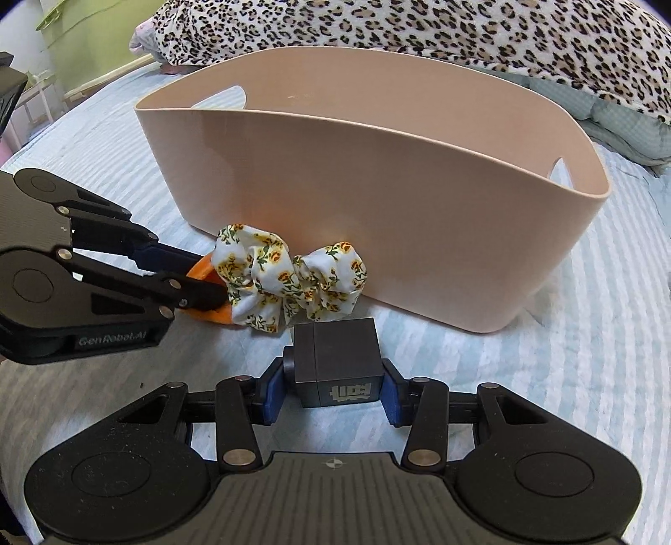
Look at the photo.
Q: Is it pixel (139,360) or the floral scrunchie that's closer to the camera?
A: The floral scrunchie.
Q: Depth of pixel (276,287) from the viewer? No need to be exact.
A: 14 centimetres.
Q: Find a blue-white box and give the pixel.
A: Not in view.
